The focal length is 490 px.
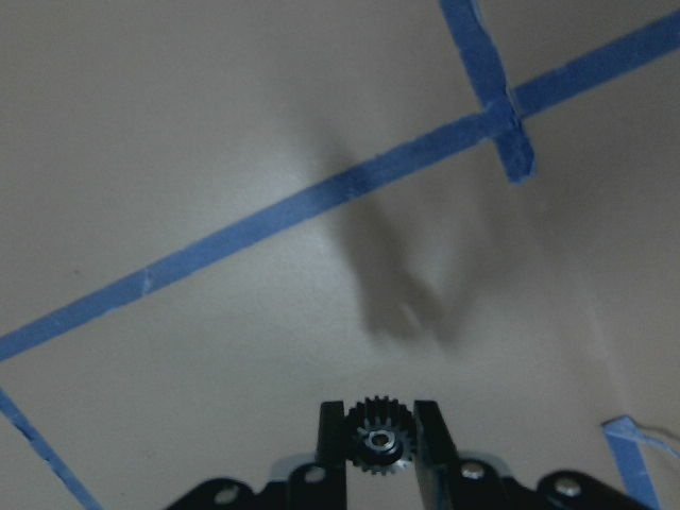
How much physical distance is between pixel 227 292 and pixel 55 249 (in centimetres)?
6.9

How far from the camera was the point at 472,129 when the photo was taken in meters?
0.152

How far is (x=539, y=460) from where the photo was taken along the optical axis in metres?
0.197

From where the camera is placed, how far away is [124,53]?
0.157m

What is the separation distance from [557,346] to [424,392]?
0.052 m

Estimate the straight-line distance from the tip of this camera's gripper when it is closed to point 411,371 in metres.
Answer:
0.035

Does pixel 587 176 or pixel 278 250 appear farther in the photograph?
pixel 278 250

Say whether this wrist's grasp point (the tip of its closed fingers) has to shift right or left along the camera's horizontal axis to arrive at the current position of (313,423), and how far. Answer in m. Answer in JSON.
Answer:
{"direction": "left", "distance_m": 0.023}

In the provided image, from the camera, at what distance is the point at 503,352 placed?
0.180 meters

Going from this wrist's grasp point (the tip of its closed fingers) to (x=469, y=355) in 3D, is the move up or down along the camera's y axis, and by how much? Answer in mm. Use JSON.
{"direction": "up", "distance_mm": 21}

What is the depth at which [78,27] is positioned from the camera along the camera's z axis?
156mm

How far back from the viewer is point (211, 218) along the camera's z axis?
175mm

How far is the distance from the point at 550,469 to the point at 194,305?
156 mm

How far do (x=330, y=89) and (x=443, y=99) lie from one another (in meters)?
0.035

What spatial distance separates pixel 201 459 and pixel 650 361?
7.35 inches

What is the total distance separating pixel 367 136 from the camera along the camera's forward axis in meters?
0.157

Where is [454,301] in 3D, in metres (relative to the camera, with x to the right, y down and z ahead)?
(0.040, 0.016, 0.175)

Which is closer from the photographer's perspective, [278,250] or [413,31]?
[413,31]

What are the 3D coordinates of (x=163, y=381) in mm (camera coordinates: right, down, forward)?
(-75, 53, 207)

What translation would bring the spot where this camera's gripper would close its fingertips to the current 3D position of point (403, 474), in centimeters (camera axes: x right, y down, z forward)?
(1.4, 3.6, 5.0)

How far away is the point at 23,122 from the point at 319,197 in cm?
10.6

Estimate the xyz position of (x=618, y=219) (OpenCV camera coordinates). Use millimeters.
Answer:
(88, -11, 157)

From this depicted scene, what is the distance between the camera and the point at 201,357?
0.655 feet

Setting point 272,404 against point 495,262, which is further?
point 272,404

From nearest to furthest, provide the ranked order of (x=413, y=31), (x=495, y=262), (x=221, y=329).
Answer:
(x=413, y=31), (x=495, y=262), (x=221, y=329)

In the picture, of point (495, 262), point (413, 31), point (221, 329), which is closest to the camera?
point (413, 31)

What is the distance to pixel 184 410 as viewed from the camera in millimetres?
212
